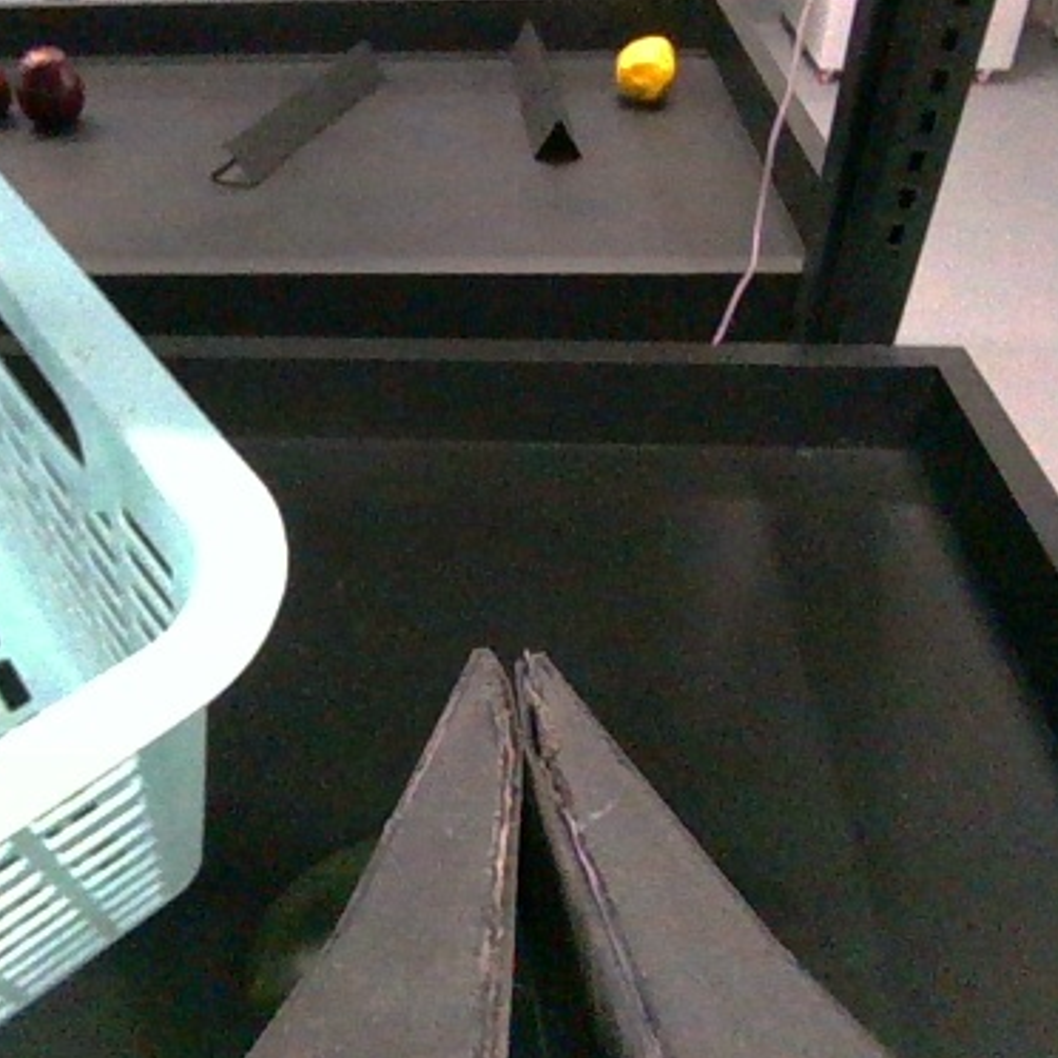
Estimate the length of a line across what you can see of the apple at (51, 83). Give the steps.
Physical span ~ 9.2 cm
Edges: (51, 46), (51, 132)
Apparent span = 132 - 46 = 86 px
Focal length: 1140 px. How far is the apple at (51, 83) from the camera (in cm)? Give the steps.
Distance from the camera = focal length * physical span / apparent span = 1140 * 9.2 / 86 = 122.0 cm
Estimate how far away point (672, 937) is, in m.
0.066
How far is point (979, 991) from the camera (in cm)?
47.2
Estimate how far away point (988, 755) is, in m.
0.572
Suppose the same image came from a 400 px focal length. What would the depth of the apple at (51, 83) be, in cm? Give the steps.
Distance from the camera = focal length * physical span / apparent span = 400 * 9.2 / 86 = 42.8 cm
